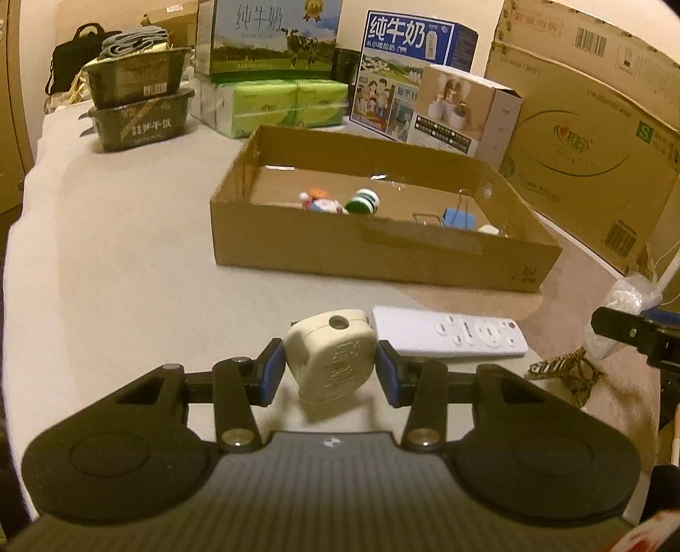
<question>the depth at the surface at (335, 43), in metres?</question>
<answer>0.540 metres</answer>
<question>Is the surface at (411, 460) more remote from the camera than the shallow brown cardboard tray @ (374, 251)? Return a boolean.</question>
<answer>false</answer>
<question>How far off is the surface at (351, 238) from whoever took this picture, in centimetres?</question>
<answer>24.3 centimetres</answer>
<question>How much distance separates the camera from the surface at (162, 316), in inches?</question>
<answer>8.3 inches</answer>
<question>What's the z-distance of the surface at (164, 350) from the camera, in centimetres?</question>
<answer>19.1 centimetres</answer>
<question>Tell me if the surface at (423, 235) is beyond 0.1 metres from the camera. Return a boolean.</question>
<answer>true</answer>
